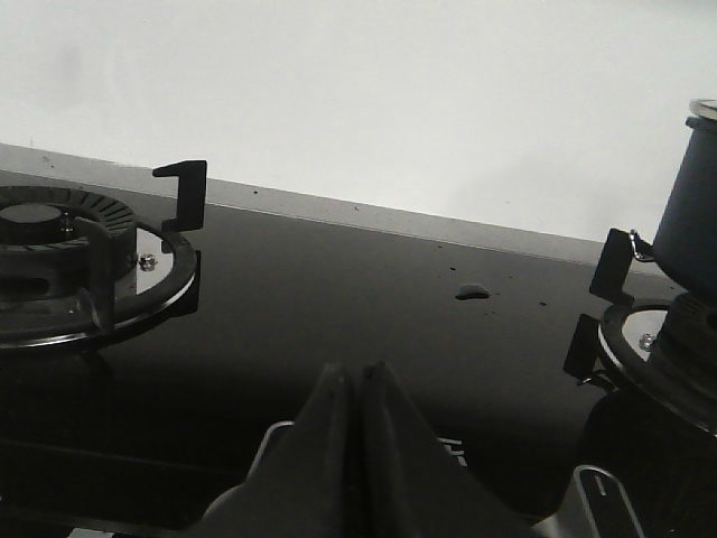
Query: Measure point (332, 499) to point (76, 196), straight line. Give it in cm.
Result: 35.2
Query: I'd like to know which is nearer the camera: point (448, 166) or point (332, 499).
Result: point (332, 499)
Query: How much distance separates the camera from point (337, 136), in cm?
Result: 55.2
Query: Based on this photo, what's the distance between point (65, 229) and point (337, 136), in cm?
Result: 29.0
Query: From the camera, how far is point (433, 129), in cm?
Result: 54.8
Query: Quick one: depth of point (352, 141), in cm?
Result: 55.4
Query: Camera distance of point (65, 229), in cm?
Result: 32.5
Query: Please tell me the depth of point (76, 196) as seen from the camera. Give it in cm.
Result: 36.3
